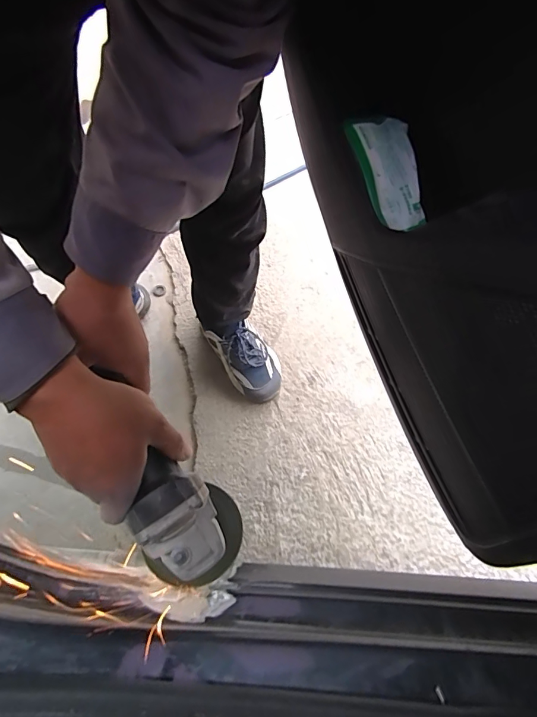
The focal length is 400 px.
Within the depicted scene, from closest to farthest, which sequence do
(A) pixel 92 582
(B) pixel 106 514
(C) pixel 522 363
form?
1. (C) pixel 522 363
2. (B) pixel 106 514
3. (A) pixel 92 582

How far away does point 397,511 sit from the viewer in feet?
2.384

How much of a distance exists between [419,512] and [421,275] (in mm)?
599

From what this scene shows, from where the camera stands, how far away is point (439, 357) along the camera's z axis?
0.256 meters

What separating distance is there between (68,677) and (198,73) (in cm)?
44.0

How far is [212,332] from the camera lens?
830 mm

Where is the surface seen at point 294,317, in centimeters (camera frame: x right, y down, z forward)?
(6.1, -9.8, 94.6)

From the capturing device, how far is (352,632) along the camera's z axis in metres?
0.374

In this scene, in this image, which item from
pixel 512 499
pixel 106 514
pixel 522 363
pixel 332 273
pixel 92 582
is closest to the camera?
pixel 522 363

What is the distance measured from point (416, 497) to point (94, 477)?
0.614m

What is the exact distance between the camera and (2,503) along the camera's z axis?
2.378 feet

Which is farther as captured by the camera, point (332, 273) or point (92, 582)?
point (332, 273)

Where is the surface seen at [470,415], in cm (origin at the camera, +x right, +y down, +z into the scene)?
(12.2, 3.4, 24.2)

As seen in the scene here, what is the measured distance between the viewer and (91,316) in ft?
1.082

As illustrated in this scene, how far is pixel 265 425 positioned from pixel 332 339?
25.7 centimetres

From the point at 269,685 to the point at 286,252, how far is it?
2.994ft

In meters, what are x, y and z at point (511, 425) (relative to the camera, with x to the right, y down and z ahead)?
(0.131, 0.036, 0.215)

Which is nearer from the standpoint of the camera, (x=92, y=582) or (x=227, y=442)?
(x=92, y=582)

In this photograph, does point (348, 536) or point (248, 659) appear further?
point (348, 536)

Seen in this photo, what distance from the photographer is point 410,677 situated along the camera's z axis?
0.336 meters

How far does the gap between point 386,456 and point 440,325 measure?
1.915ft

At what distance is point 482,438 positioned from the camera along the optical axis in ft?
0.780

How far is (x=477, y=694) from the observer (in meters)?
0.322
